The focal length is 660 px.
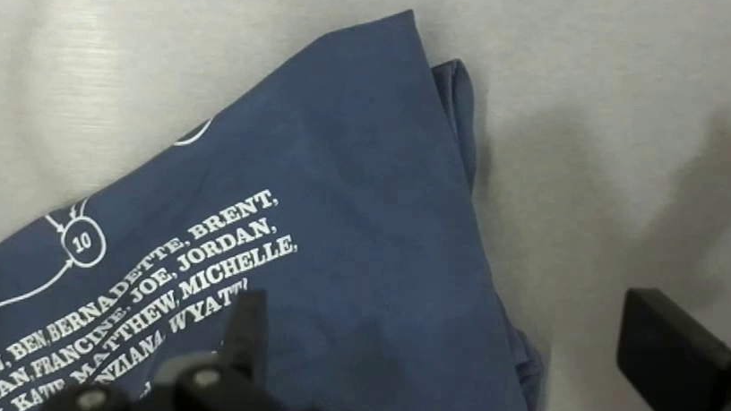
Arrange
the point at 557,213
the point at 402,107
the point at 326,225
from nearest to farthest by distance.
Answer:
the point at 402,107 → the point at 326,225 → the point at 557,213

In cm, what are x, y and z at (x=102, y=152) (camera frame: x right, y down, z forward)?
(-14.7, -3.0, 35.8)

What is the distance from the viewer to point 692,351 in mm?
133

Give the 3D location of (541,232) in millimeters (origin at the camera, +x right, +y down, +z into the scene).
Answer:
(98, 15, 379)

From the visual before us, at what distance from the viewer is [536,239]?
1.245ft

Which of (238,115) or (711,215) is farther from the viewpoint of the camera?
(711,215)

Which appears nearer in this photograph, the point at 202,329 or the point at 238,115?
the point at 238,115

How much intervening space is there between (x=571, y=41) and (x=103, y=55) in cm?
24.7

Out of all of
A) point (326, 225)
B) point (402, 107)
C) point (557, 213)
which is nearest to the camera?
point (402, 107)

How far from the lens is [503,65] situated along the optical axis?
0.355 meters

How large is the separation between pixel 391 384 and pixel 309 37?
0.202 metres

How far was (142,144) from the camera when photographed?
1.174ft

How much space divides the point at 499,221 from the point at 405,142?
0.086 meters

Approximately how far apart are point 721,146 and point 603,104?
0.069m

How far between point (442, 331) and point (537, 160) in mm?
107

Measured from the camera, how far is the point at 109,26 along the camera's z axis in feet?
1.123

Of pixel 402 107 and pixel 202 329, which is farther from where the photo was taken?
pixel 202 329

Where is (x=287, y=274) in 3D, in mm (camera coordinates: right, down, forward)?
(-43, 38, 359)

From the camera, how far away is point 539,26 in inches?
13.83

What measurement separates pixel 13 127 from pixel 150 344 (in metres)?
0.145

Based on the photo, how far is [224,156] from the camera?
0.333 m

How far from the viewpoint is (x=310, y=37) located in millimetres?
348

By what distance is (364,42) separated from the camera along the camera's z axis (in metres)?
0.316
